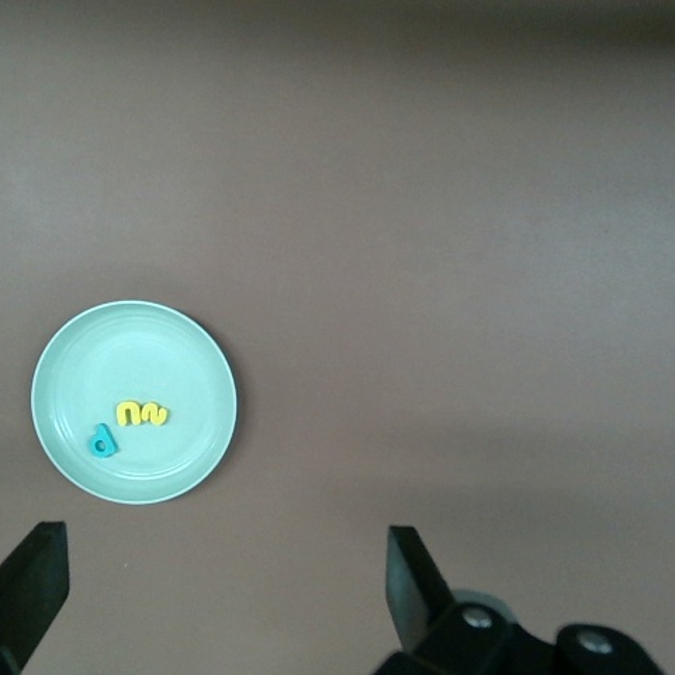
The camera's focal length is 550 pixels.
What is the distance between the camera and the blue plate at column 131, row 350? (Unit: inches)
21.1 inches.
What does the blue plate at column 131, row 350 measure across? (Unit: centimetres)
19.8 centimetres.
